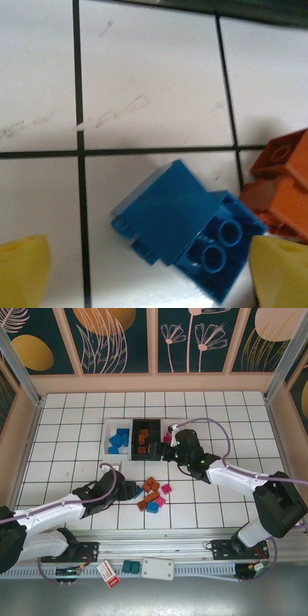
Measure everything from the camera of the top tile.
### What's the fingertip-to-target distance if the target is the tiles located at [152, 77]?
10.7 cm

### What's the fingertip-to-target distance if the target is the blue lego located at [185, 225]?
3.0 cm

